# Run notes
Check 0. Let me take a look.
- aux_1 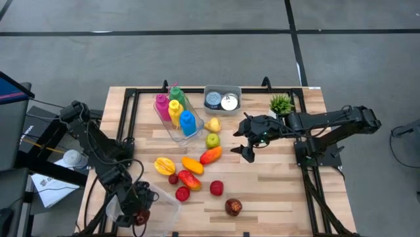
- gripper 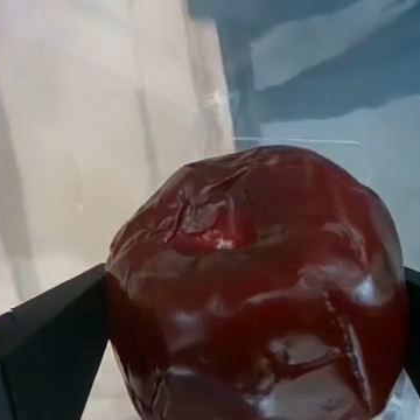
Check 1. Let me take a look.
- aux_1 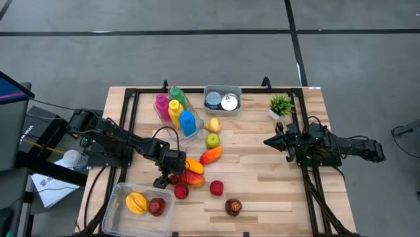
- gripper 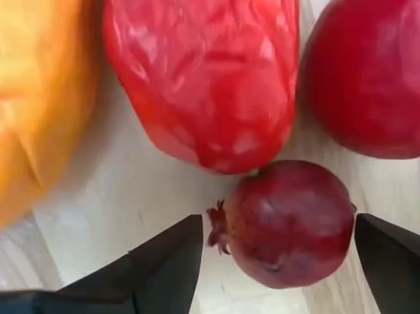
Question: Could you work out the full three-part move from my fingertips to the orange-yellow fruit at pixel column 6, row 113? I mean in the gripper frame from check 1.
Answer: 7.2 centimetres left, 4.4 centimetres up and 2.1 centimetres back to reach the orange-yellow fruit at pixel column 6, row 113.

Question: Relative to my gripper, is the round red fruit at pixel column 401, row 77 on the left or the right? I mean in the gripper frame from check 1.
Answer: My answer: right.

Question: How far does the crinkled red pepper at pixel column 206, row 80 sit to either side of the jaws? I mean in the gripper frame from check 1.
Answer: Roughly 2.4 centimetres left for the crinkled red pepper at pixel column 206, row 80.

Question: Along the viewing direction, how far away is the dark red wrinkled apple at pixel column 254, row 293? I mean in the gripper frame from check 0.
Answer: About 7.0 centimetres.

